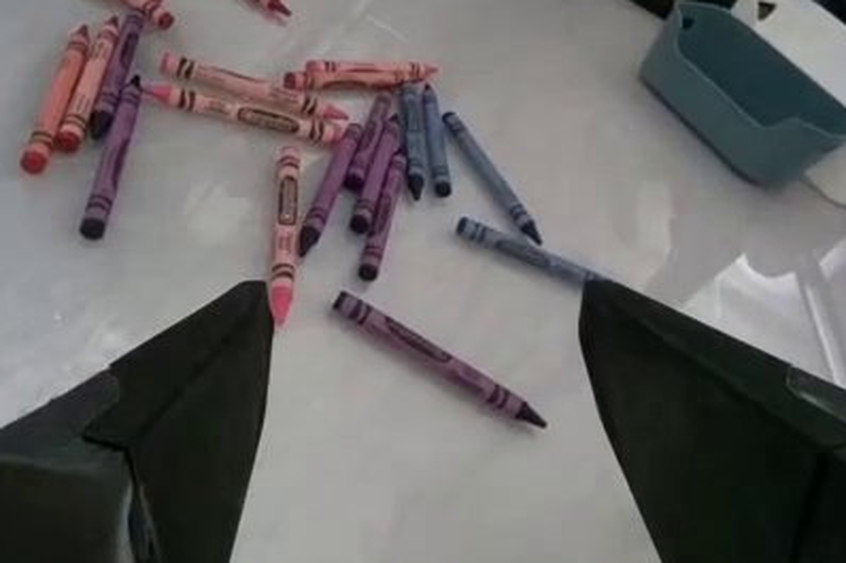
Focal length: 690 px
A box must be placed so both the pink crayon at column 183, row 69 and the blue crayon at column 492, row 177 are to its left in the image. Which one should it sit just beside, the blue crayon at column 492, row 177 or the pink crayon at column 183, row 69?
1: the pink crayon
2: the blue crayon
2: the blue crayon
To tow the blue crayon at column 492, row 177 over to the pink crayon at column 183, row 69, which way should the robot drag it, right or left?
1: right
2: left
2: left
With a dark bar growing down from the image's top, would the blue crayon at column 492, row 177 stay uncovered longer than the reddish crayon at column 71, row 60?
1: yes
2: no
1: yes
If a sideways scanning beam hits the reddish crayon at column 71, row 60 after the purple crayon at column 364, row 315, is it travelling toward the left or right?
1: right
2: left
2: left
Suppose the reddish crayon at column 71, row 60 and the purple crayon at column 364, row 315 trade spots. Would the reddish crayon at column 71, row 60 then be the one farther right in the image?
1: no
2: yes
2: yes
